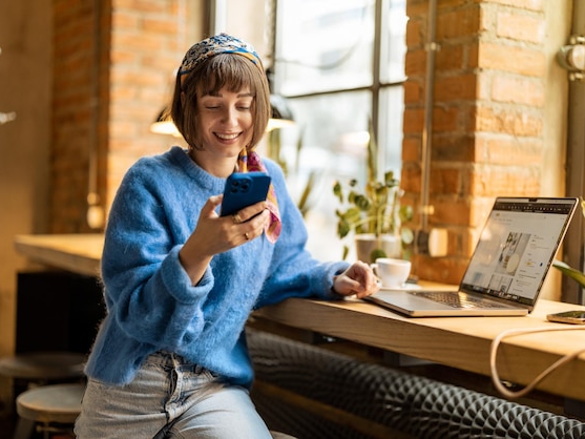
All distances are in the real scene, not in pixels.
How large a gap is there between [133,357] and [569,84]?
1474 mm

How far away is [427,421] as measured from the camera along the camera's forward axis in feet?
7.35

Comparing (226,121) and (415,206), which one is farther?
(415,206)

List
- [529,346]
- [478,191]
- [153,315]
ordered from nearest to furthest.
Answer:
[529,346]
[153,315]
[478,191]

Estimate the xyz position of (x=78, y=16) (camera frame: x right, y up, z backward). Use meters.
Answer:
(-1.14, 1.08, -4.31)

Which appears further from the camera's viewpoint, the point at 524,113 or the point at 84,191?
the point at 84,191

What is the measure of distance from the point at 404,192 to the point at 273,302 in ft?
2.27

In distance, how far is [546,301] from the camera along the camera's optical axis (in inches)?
79.4

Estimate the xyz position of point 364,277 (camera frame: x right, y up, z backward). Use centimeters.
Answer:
(17, -14, -194)

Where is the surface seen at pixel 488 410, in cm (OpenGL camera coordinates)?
(51, -49, -209)

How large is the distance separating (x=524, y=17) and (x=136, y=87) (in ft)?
7.42

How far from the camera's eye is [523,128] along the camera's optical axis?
2.33 meters

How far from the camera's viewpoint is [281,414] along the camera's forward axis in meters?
2.75

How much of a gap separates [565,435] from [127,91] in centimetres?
284

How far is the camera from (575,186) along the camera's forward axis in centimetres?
234

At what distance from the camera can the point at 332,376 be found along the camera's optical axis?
2635 mm

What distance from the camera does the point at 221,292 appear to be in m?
1.85

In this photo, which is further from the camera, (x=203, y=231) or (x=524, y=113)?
(x=524, y=113)

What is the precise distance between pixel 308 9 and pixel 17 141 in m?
1.98

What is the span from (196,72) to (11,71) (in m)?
3.00

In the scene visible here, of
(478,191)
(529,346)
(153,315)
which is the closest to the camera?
(529,346)

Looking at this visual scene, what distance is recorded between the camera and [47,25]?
461 centimetres

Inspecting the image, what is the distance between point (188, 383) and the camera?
1.82 m
